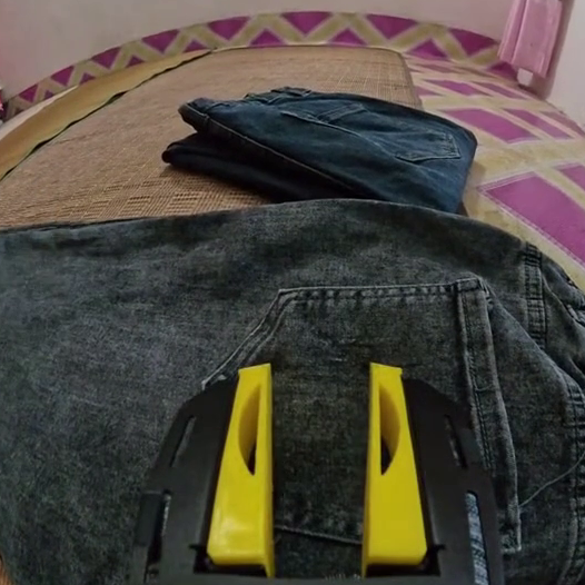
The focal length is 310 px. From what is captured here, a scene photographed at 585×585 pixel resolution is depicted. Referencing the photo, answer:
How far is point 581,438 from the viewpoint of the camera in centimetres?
10.2

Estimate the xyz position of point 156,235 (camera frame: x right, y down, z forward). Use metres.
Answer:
(-0.113, -0.051, 0.253)

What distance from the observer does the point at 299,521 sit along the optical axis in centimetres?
11.2

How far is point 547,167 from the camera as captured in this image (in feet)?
1.316

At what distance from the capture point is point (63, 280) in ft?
0.797

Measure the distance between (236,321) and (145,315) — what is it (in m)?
0.068

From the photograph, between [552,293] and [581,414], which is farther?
[552,293]

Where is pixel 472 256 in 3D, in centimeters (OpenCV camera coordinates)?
(11.6, -2.8, 18.7)

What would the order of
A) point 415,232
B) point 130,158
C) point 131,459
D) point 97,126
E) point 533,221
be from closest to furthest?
point 131,459 → point 415,232 → point 533,221 → point 130,158 → point 97,126

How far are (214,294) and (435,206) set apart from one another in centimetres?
17.6

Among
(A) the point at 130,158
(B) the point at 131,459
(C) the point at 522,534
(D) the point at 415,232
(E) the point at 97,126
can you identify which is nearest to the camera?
(C) the point at 522,534

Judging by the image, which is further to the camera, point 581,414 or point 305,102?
point 305,102

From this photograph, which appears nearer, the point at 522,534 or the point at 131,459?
the point at 522,534

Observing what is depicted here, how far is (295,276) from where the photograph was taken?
0.205 meters

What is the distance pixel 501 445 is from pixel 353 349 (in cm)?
9.1

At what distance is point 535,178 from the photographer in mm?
363

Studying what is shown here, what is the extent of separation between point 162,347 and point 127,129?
0.549m

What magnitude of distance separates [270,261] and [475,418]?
0.504ft

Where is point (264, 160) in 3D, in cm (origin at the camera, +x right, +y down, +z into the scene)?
(-2.8, -12.6, 29.4)

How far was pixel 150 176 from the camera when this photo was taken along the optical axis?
360 millimetres

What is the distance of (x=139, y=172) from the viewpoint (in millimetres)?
373

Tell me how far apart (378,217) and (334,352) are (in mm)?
96

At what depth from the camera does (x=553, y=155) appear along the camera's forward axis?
0.449 meters
